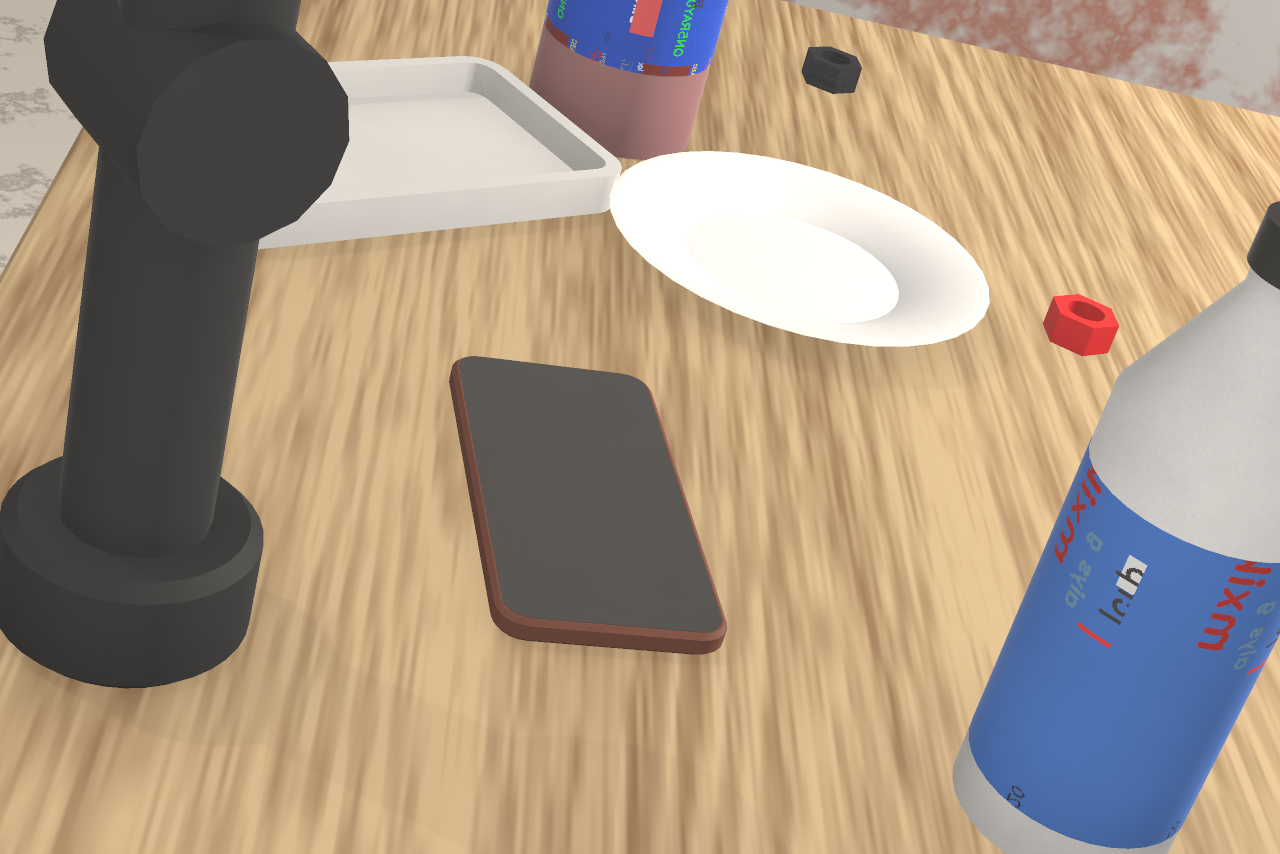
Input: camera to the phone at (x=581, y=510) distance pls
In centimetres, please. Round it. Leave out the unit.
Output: 64
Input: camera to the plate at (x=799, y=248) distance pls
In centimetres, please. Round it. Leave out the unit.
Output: 85
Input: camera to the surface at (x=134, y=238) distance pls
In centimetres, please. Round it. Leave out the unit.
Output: 48
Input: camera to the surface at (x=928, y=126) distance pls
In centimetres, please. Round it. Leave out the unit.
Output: 102
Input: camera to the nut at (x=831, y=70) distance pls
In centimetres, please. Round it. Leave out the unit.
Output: 102
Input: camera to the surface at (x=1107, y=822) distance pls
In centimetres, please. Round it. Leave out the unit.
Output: 55
